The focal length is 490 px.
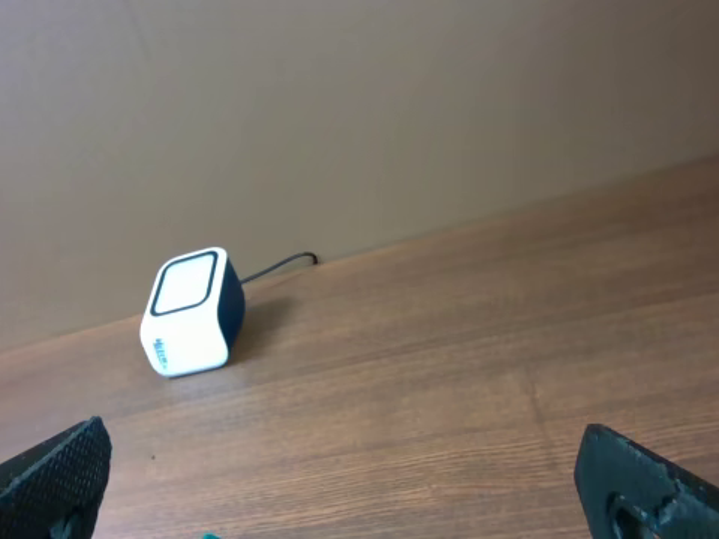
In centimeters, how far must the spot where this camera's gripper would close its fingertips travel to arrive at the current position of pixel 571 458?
24.3

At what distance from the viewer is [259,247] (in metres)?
0.65

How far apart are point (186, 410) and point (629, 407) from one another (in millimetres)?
362

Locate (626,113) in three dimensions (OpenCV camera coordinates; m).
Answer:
(0.304, -0.179, 0.560)

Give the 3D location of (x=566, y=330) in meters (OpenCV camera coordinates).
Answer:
(0.163, 0.048, 0.387)

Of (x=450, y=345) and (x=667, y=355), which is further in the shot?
(x=450, y=345)

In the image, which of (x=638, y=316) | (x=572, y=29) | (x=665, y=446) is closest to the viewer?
(x=665, y=446)

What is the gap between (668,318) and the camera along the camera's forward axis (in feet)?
1.20

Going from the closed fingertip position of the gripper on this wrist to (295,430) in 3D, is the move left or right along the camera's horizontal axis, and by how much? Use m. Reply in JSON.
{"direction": "left", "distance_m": 0.047}

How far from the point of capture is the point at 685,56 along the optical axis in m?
0.53

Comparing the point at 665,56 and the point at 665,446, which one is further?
the point at 665,56

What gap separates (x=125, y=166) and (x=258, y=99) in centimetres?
19.3

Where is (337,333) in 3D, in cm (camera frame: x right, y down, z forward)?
(-2.2, 6.4, 48.8)

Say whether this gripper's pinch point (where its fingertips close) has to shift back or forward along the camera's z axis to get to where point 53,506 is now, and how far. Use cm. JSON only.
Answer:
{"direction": "back", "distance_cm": 1.9}

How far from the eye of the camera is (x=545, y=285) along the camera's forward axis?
451 mm

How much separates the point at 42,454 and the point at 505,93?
0.57 metres

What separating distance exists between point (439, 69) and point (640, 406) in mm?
395

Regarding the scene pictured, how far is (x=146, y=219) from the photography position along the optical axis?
0.63 meters

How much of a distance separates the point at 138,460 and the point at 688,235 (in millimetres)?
528

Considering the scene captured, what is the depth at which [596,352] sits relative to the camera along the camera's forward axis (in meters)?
0.36

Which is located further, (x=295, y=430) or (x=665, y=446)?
(x=295, y=430)

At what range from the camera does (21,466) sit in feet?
0.23

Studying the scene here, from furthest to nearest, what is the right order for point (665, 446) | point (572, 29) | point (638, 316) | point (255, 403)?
point (572, 29), point (255, 403), point (638, 316), point (665, 446)

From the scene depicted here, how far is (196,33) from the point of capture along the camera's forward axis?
523 mm

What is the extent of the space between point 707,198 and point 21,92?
76.6 centimetres

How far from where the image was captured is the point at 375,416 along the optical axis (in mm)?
367

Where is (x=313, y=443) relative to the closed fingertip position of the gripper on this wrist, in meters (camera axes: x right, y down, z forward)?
(-0.031, 0.095, 0.265)
